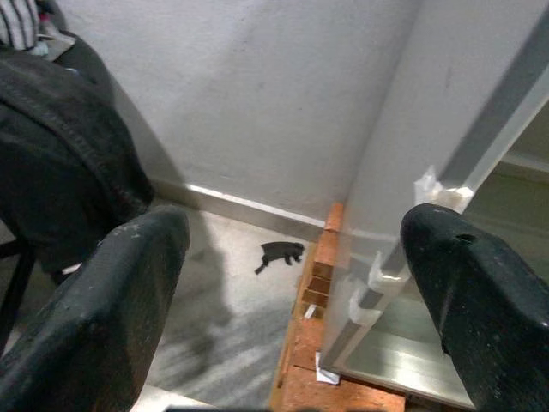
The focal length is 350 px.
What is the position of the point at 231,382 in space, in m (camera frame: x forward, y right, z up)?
(0.761, -0.101, -0.383)

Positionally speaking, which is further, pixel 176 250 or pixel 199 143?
pixel 199 143

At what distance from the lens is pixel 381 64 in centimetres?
62.3

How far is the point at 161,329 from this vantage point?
8.4 cm

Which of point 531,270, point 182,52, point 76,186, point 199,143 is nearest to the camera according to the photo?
point 531,270

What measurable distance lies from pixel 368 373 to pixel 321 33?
1.931 ft

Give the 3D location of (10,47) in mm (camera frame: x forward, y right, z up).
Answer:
(533, -410, 245)

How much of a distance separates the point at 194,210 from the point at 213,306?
0.302 meters

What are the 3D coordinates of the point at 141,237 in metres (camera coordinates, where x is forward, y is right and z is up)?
(0.073, -0.028, -0.006)

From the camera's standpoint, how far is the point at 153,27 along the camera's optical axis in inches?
27.13

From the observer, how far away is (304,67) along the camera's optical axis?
2.194 ft

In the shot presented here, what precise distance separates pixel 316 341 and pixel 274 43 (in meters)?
0.561

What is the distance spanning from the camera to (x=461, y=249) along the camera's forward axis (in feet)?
0.239

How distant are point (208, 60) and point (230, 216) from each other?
446mm

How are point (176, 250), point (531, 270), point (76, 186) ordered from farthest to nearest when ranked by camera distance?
point (76, 186) > point (176, 250) > point (531, 270)

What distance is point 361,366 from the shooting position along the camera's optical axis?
0.577m

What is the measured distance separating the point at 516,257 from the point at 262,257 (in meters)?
0.900

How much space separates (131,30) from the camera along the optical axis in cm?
70.4

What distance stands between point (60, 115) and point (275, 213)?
1.900ft

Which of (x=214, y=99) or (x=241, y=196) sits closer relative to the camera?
(x=214, y=99)

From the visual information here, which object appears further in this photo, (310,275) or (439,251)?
(310,275)

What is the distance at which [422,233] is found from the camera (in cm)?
9.0

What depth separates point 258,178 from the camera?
2.953 feet
